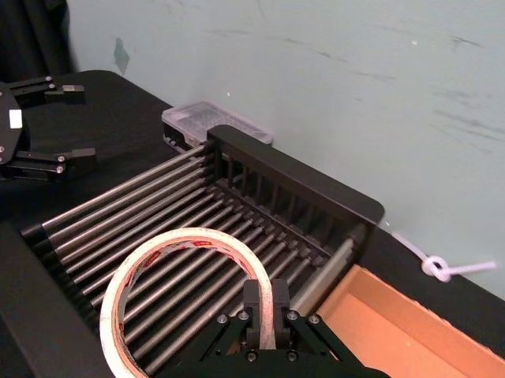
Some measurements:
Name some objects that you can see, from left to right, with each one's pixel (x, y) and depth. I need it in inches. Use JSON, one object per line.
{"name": "clear plastic case", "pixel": [193, 121], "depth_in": 18.2}
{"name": "black roller rack", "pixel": [299, 220], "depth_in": 13.7}
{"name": "orange cardboard box", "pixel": [388, 331], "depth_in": 11.1}

